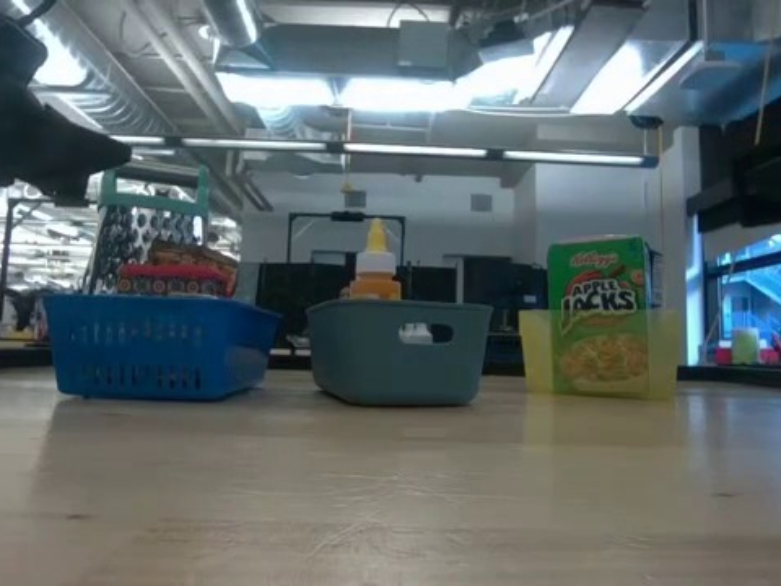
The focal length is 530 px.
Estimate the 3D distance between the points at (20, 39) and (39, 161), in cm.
9.9
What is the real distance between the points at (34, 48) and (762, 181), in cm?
49.5
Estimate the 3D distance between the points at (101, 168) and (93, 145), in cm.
2.0
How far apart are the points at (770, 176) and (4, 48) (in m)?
0.499
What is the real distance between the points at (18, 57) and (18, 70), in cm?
1.0
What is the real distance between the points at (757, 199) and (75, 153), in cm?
50.2
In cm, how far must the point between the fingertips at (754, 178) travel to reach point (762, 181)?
0.5
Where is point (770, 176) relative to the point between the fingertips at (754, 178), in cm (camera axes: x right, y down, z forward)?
0.6, 0.0, -0.5
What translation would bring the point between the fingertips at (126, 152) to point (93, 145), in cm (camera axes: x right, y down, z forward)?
-1.7, -0.2, -1.0
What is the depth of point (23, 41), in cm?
37.3
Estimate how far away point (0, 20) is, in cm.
34.7
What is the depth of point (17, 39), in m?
0.368
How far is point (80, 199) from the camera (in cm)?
44.9
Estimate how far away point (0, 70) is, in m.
0.368
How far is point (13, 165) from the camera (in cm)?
33.9
